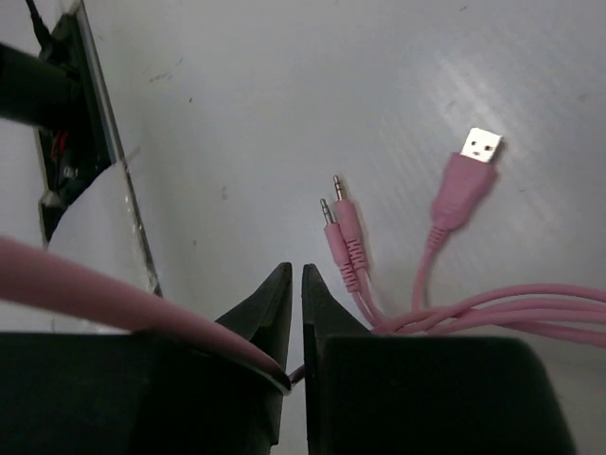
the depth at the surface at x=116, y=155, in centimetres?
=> 30.9 centimetres
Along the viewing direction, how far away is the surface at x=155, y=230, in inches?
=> 10.6 inches
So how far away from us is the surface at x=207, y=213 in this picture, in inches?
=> 9.5 inches
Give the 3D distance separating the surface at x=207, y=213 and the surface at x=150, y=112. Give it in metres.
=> 0.113 metres
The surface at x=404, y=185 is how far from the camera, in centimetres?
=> 16.9 centimetres
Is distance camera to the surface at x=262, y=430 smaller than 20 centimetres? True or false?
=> true
